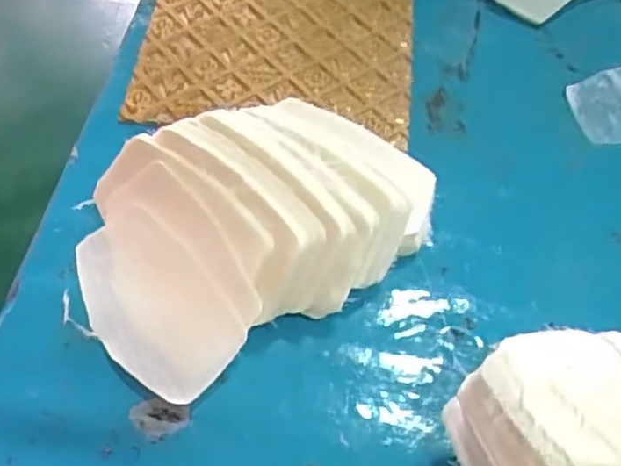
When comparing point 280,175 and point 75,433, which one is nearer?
point 75,433

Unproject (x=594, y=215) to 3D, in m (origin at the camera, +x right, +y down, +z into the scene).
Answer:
(0.138, -0.007, 0.371)

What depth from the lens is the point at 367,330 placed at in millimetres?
307

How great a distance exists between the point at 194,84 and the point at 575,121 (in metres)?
0.20

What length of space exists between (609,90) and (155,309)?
26.9 cm

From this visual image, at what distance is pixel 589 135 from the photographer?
391 millimetres

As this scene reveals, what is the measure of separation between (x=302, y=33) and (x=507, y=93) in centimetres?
11.7

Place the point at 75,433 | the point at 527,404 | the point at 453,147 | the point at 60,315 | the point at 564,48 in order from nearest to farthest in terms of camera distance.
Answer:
the point at 527,404 < the point at 75,433 < the point at 60,315 < the point at 453,147 < the point at 564,48

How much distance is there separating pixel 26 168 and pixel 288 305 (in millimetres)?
1087

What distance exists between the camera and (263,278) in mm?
280

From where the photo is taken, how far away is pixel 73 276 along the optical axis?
0.994 feet

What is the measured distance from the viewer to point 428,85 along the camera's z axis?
0.39 meters

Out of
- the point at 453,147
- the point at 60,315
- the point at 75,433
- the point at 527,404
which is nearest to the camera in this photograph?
the point at 527,404

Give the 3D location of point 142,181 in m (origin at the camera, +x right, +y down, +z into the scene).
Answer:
(-0.075, -0.023, 0.307)

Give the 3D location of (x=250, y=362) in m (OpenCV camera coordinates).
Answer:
(-0.025, 0.055, 0.289)

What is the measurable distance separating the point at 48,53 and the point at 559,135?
143.0 cm

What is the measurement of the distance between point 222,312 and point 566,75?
247 millimetres

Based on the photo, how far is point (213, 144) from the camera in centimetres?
29.7

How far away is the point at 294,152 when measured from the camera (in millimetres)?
304

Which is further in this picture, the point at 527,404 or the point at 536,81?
the point at 536,81

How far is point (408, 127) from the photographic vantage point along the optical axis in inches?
14.81

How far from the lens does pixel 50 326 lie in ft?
0.94

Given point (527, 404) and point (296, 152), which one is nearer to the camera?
point (527, 404)
